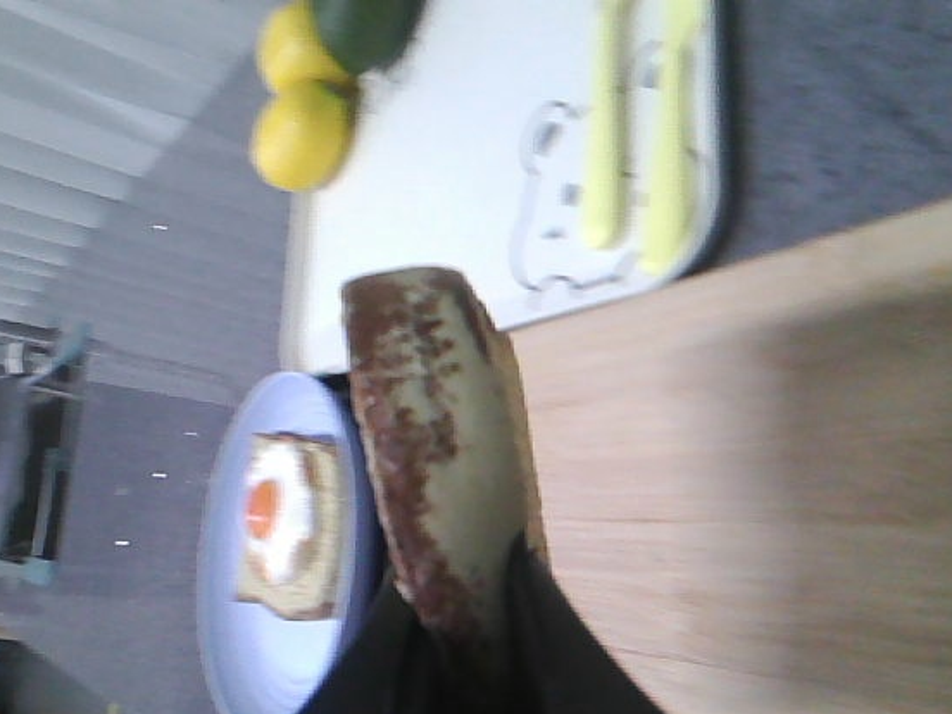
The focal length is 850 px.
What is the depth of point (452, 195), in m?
0.49
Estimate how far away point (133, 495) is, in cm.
89.6
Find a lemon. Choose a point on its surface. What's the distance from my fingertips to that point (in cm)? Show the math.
Where the fingertips would meet: at (475, 626), depth: about 11.7 cm
Lemon: at (304, 130), depth: about 57.7 cm
Ahead = object depth - fingertip depth = 57.7 - 11.7 = 46.0 cm
Right of the fingertips: about -10.4 cm
Down from the fingertips: about -21.0 cm
Distance = sqrt(ahead^2 + right^2 + down^2) = sqrt(46.0^2 + (-10.4)^2 + (-21.0)^2) = 51.6 cm
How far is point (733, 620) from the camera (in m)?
0.27
